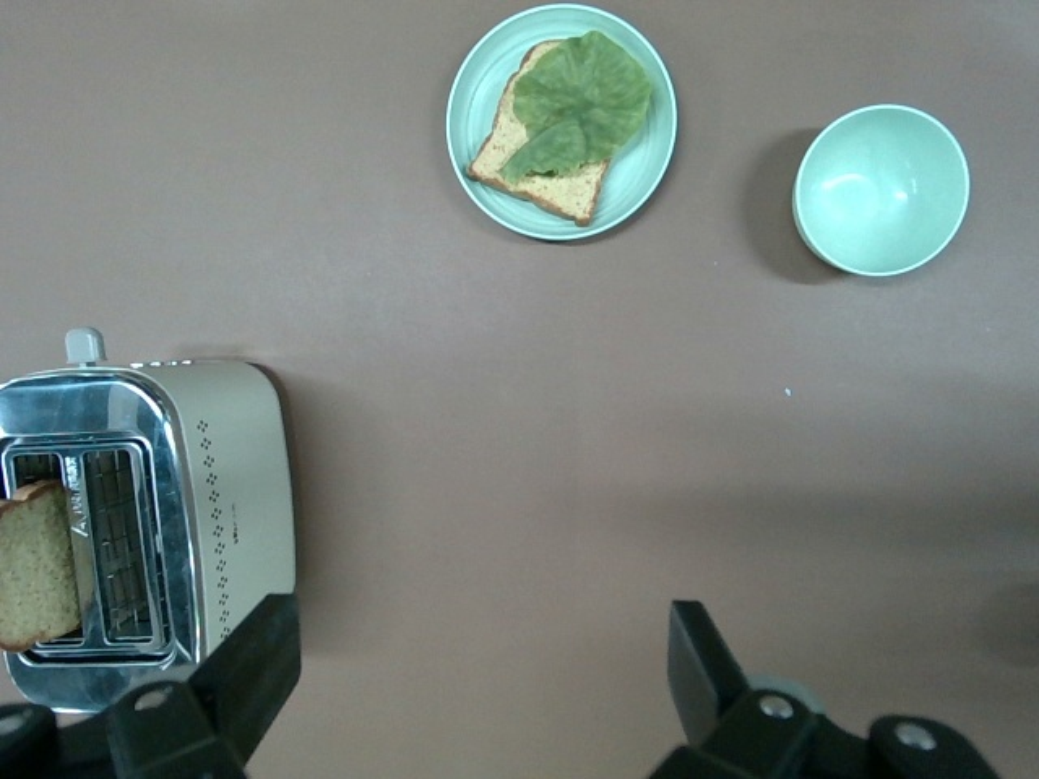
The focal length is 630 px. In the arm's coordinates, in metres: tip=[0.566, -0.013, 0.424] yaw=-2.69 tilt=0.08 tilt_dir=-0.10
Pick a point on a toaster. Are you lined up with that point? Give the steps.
Toaster: pixel (168, 453)
Spot straight below the gripper: (544, 440)
Gap right in the image ≈ -0.254 m
Gap up in the image ≈ 0.014 m (as if seen from straight overhead; perspective puts the point's pixel below the landing spot)
Image right, in the arm's axes = (cos(yaw), sin(yaw)) = (cos(-2.69), sin(-2.69)) = (-0.900, -0.436)
Image up, in the arm's axes = (-sin(yaw), cos(yaw)) = (0.436, -0.900)
Move = gap right · image right + gap up · image up = -0.254 · (-0.900, -0.436) + 0.014 · (0.436, -0.900) = (0.235, 0.098) m
Target = tip + move = (0.566, -0.013) + (0.235, 0.098) = (0.801, 0.085) m
Distance to move = √(0.235² + 0.098²) = 0.255 m
Lined up (within 0.02 m)? 0.255 ≥ 0.02, so no
